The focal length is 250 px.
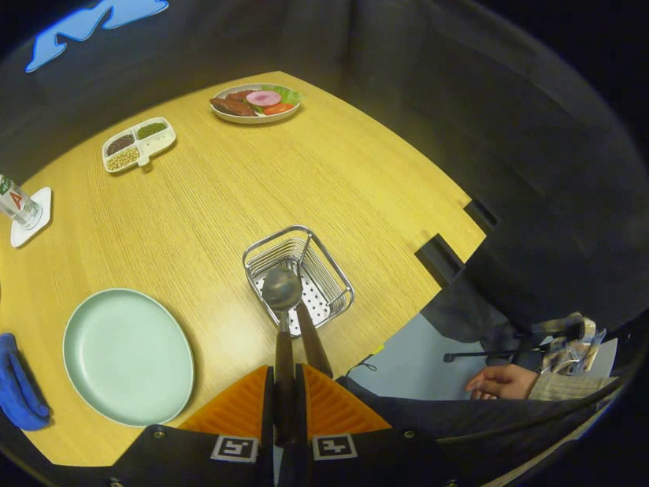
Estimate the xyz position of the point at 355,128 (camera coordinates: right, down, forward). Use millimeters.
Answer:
(82, -313, 541)

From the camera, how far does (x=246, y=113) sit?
47.3 cm

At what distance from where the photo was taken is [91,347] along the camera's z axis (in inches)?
7.56

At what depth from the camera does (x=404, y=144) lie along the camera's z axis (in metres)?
0.544

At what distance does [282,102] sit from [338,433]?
0.690 meters

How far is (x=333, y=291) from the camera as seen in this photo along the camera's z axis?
297 millimetres

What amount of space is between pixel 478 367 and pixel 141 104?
190.0 cm

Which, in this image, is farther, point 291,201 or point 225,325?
point 291,201

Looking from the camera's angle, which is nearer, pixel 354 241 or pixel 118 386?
pixel 118 386

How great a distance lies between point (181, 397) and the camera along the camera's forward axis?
0.199 m

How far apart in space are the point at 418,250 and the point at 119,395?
0.480m

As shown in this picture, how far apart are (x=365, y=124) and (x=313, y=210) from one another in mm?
355

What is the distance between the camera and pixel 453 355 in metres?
1.021

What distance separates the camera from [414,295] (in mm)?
338

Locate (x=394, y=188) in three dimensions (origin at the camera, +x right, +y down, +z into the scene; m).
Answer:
(0.130, -0.116, 0.446)

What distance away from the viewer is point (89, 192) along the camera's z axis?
0.311 metres

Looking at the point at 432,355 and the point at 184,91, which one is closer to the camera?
the point at 184,91
